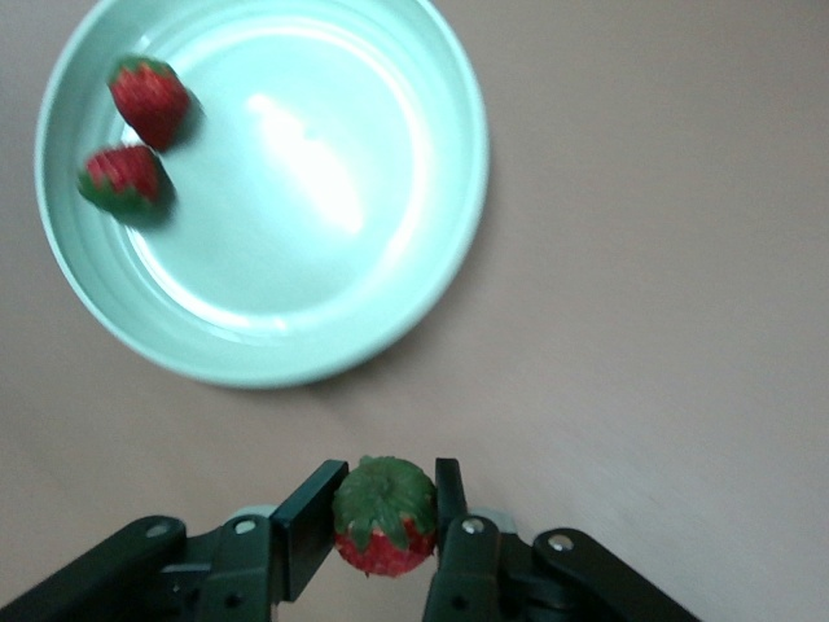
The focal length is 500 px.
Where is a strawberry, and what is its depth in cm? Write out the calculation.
Pixel: (384, 499)
Edges: (384, 456), (384, 574)
Apparent span = 574 − 456 = 118 px
True span ≈ 3.1 cm
Distance = focal length × true span / apparent span = 500 × 3.1 / 118 = 13.1 cm
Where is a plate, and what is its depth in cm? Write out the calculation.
Pixel: (329, 165)
Edges: (38, 193), (485, 193)
Apparent span = 485 − 38 = 447 px
True span ≈ 19.7 cm
Distance = focal length × true span / apparent span = 500 × 19.7 / 447 = 22.0 cm
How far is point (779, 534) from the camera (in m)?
0.224
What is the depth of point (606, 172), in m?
0.234
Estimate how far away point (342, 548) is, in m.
0.129
